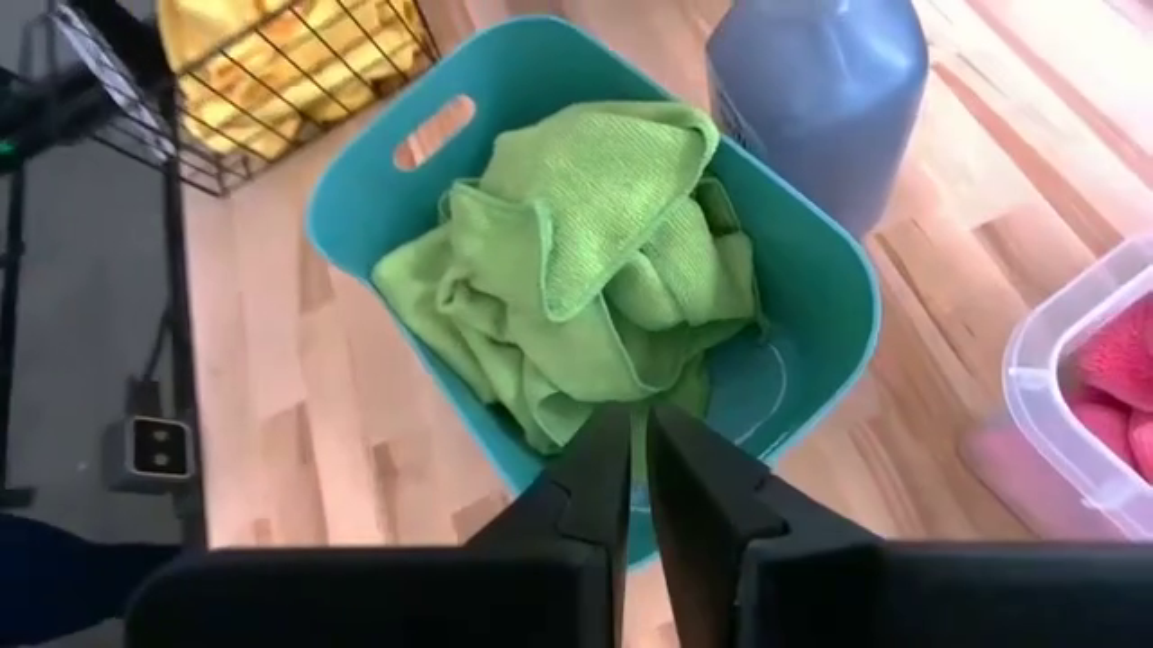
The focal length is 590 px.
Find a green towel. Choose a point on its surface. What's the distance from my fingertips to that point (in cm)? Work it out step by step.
Where the fingertips would meet: pixel (644, 426), depth ≈ 10.9 cm
Green towel: pixel (573, 287), depth ≈ 26.2 cm
Forward = object depth - fingertip depth = 26.2 - 10.9 = 15.3 cm
Right of the fingertips ≈ -1.7 cm
Down from the fingertips ≈ -3.6 cm
Straight-line distance = √(forward² + right² + down²) = √(15.3² + (-1.7)² + (-3.6)²) = 15.8 cm
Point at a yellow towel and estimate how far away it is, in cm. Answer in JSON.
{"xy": [186, 27], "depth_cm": 47.9}
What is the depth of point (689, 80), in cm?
42.8
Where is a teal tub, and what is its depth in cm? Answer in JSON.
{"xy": [530, 69], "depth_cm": 35.0}
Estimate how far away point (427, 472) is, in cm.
38.3
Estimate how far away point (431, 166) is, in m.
0.37
